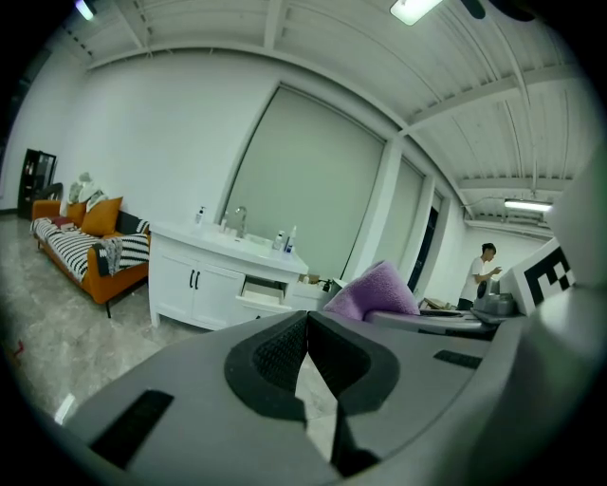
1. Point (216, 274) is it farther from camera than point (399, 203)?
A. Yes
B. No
B
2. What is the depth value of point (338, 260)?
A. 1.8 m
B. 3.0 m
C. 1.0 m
A
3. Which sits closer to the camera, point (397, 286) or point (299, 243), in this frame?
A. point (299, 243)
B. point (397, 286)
B
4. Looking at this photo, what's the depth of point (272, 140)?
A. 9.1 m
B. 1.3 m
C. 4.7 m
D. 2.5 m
B
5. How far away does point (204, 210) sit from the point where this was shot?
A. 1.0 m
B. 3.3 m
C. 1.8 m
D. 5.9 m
A
